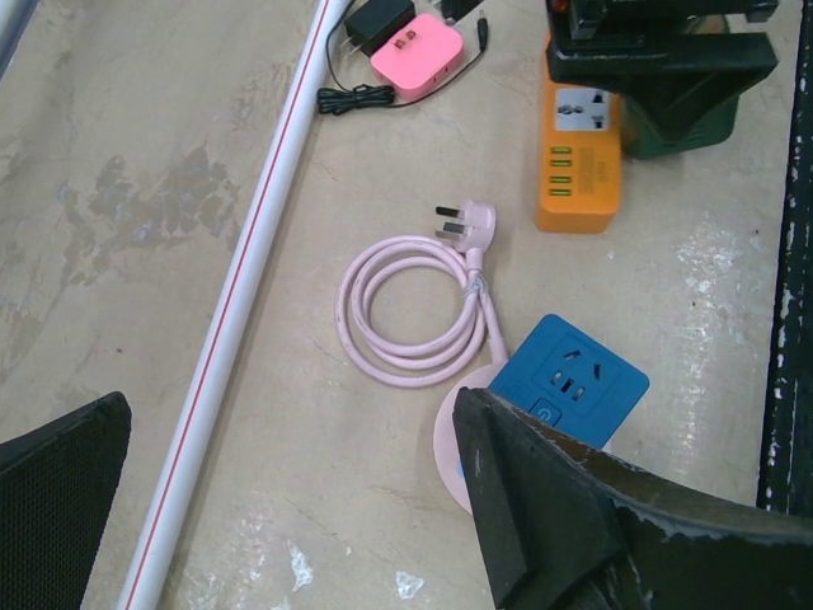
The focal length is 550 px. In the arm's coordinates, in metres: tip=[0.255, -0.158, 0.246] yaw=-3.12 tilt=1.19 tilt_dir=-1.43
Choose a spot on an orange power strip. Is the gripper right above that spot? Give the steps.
Orange power strip: at (581, 108)
Going straight down, the gripper lands at: (416, 458)
Gap right in the image ≈ 0.128 m
Gap up in the image ≈ 0.225 m
Image right, in the arm's axes = (cos(yaw), sin(yaw)) = (cos(-3.12), sin(-3.12)) = (-1.000, -0.022)
Image up, in the arm's axes = (-sin(yaw), cos(yaw)) = (0.022, -1.000)
Move = gap right · image right + gap up · image up = 0.128 · (-1.000, -0.022) + 0.225 · (0.022, -1.000) = (-0.123, -0.228) m
Target = tip + move = (0.255, -0.158) + (-0.123, -0.228) = (0.132, -0.386) m
Length of the move = √((-0.123)² + (-0.228)²) = 0.259 m
Lined up (within 0.02 m)? 0.259 ≥ 0.02, so no
